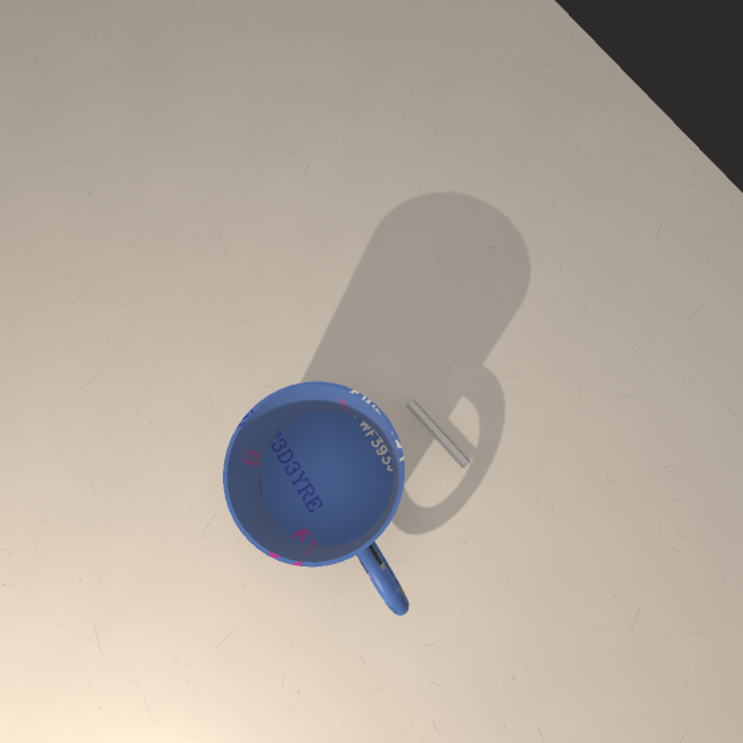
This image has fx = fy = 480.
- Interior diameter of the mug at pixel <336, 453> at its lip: 89 millimetres
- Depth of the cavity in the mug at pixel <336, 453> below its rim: 76 millimetres
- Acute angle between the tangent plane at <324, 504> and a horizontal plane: 0°
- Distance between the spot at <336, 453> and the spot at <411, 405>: 61 millimetres
